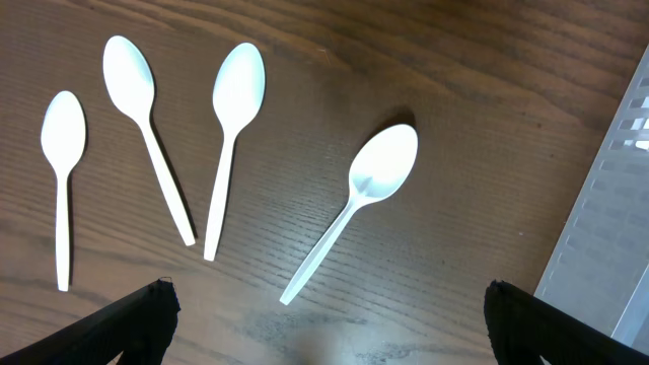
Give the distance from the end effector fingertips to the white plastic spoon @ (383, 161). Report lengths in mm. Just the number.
147
